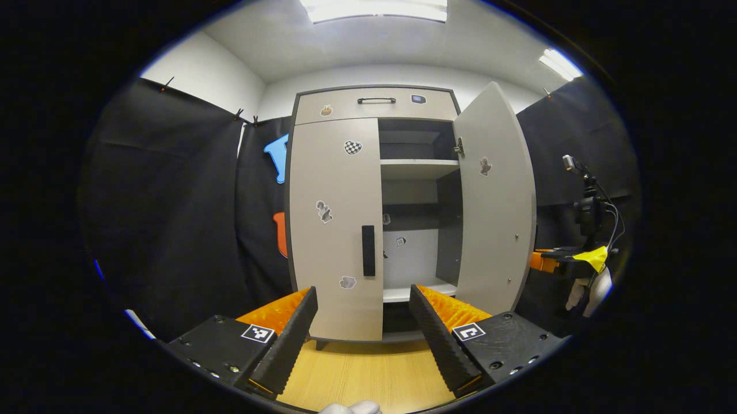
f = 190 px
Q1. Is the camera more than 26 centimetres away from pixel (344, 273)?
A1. Yes

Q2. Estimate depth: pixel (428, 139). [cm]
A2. Around 65.1 centimetres

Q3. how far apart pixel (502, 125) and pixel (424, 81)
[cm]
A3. Around 156.1 centimetres

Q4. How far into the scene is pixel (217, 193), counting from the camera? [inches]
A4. Around 29.9 inches

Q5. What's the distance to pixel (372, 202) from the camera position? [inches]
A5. Around 18.7 inches

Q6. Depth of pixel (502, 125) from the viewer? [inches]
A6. Around 9.9 inches

